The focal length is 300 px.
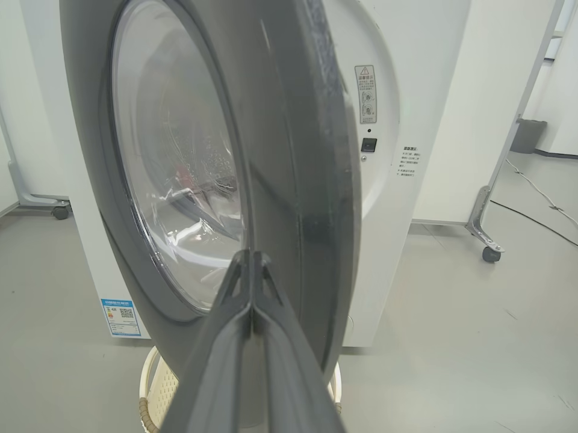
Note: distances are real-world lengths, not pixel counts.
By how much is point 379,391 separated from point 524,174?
6.732 feet

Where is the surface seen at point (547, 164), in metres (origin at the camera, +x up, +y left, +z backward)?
(0.379, -1.869, -2.259)

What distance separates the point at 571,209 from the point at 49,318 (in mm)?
2121

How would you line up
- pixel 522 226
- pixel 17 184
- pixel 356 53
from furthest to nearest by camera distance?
pixel 522 226 → pixel 17 184 → pixel 356 53

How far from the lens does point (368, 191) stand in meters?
0.459

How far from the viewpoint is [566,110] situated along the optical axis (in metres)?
2.359

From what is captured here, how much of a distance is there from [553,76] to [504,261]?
2350mm

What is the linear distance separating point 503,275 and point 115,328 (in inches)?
42.17

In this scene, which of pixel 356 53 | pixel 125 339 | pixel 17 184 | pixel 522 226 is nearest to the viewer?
pixel 356 53

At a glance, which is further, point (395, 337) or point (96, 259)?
point (395, 337)

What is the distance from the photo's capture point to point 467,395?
1.903 ft

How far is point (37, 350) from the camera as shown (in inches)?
21.06

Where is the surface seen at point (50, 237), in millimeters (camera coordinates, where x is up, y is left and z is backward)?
(-70, 759, -855)

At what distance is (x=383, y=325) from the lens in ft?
2.349

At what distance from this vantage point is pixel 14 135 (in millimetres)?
813

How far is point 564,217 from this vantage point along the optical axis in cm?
142.0

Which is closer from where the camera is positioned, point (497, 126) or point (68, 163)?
point (68, 163)

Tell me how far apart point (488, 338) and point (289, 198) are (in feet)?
2.675

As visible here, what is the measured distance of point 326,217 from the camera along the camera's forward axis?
10.2cm

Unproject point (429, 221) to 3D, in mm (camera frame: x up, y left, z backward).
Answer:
(-17, -509, -1129)

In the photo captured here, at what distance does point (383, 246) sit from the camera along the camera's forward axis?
0.498 meters

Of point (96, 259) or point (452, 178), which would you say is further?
point (452, 178)

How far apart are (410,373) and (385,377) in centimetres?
5.6
